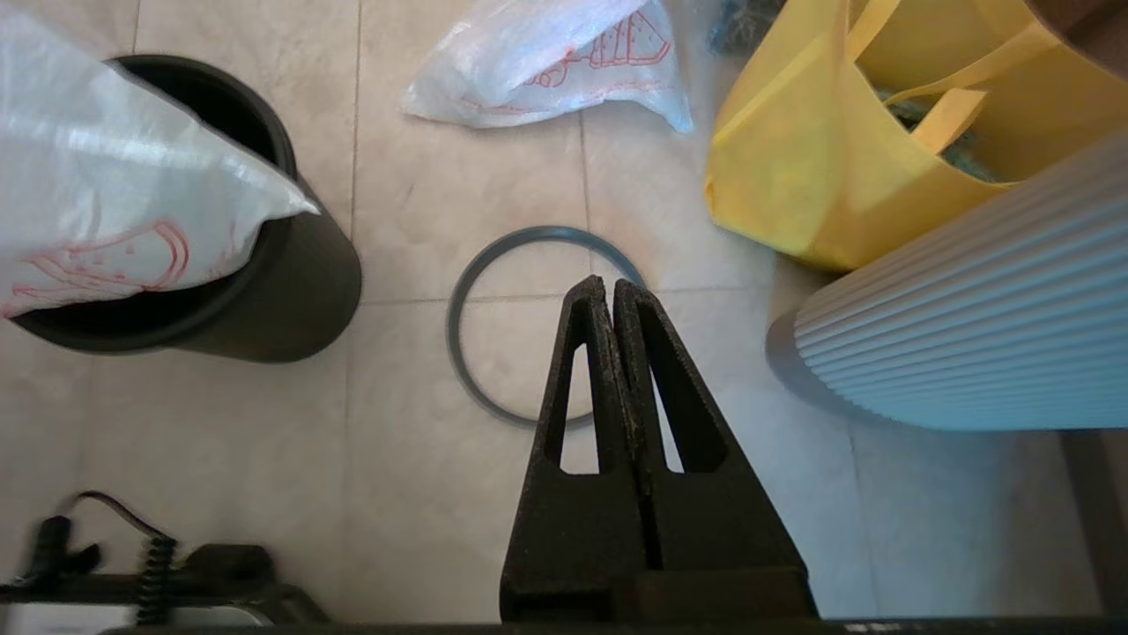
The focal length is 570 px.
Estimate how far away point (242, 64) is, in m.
0.754
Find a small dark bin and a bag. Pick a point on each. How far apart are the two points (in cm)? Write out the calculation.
Small dark bin: pixel (268, 314), depth ≈ 50.3 cm
Bag: pixel (538, 58), depth ≈ 65.8 cm
Gap in the image plane ≈ 37.9 cm
Depth gap = 65.8 − 50.3 = 15.5 cm
Total distance = √(gap in the image plane² + depth gap²) = √(37.9² + 15.5²) = 40.9 cm
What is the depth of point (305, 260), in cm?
51.6
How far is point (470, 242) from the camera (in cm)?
71.9
